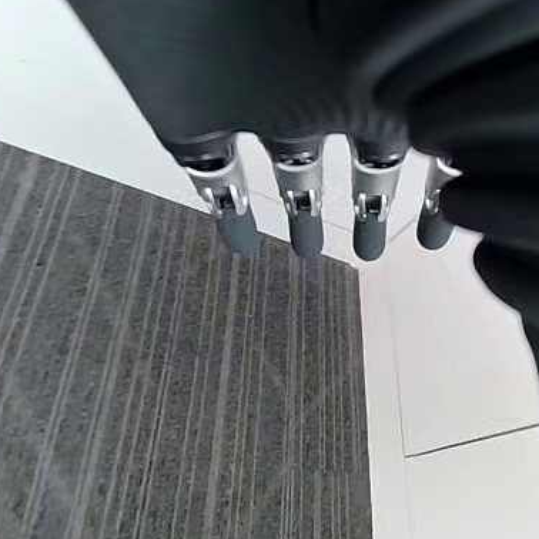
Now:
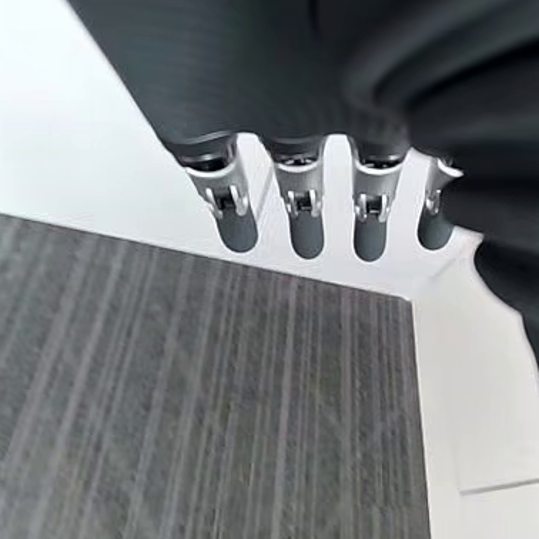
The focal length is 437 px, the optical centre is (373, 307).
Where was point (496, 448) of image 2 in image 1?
[450, 409]
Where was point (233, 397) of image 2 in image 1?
[167, 347]
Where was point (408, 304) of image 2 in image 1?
[354, 271]
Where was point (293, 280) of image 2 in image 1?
hidden
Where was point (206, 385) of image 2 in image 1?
[135, 332]
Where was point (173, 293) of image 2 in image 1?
[98, 225]
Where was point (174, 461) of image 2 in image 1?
[94, 414]
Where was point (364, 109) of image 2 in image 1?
on the gripper
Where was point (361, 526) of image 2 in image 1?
[303, 491]
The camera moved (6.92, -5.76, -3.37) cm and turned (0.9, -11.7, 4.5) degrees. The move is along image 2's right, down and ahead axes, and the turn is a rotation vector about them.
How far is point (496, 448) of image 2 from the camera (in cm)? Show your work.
In image 1: (450, 409)
Lens distortion: small
With the camera's turn undone = (450, 409) rotated by (-0.9, 11.7, -4.5) degrees = (556, 412)
Disparity in x = 556 - 496 = 60 px
Pixels from centre = 556 - 373 = 183 px
Depth = (focal length * move right - pixels from centre * move ahead) / disparity = (437 * 6.92 - 183 * (-3.37)) / 60 = (3024.04 - (-616.71)) / 60 = 3640.75 / 60 = 60.7 cm
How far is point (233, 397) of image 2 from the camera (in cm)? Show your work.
In image 1: (167, 347)
Lens distortion: small
With the camera's turn undone = (167, 347) rotated by (-0.9, 11.7, -4.5) degrees = (271, 363)
Disparity in x = 271 - 233 = 38 px
Pixels from centre = 271 - 373 = -102 px
Depth = (focal length * move right - pixels from centre * move ahead) / disparity = (437 * 6.92 - (-102) * (-3.37)) / 38 = (3024.04 - 343.74) / 38 = 2680.3 / 38 = 70.5 cm
